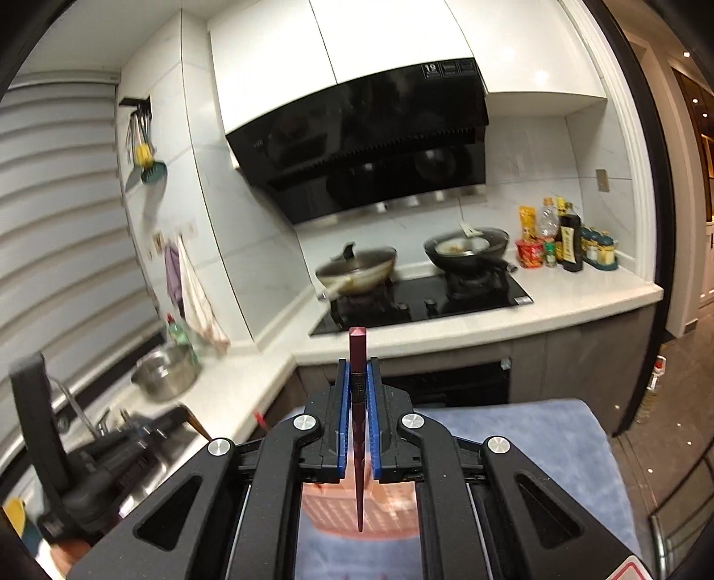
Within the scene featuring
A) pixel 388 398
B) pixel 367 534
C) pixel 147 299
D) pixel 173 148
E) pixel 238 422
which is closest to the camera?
pixel 388 398

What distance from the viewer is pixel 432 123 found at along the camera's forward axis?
2.421ft

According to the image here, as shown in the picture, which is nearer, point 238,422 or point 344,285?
point 238,422

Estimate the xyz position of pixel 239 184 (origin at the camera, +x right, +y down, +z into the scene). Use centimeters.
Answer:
(-45.3, -44.0, 91.6)

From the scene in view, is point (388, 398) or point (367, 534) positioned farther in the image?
point (367, 534)

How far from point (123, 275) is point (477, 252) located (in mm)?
1321

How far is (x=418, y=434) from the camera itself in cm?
7.0

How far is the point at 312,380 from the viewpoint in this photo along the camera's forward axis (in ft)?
2.950

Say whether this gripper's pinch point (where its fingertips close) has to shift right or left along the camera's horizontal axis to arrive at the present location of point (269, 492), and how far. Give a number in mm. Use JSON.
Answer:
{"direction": "left", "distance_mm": 21}

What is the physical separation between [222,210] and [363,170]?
55.3 centimetres

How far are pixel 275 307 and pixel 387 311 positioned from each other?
1.451ft

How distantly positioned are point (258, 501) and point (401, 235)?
4.111 ft

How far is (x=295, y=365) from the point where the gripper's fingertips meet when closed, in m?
0.778

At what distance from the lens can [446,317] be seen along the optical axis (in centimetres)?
82.4

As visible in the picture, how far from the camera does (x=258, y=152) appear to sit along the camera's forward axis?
850 millimetres

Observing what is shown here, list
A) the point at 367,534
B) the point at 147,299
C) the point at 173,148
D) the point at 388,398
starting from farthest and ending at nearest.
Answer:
the point at 147,299, the point at 173,148, the point at 367,534, the point at 388,398

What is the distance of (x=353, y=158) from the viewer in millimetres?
932

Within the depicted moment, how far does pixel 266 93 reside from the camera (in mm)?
731

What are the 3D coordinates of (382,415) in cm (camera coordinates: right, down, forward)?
(0.7, 3.6, 8.2)

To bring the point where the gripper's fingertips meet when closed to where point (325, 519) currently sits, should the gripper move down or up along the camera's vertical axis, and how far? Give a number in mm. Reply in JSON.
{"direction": "down", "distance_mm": 286}

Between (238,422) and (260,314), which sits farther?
(260,314)

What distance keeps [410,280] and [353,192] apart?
1.507 feet

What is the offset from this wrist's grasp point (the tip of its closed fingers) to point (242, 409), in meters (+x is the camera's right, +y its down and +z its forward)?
(-0.299, 0.246, 0.498)

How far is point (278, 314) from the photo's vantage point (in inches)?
42.33

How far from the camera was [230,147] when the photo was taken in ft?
2.836

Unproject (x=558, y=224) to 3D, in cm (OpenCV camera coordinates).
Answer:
(84.2, -31.8, 91.6)

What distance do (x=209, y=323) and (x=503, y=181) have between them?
4.322 feet
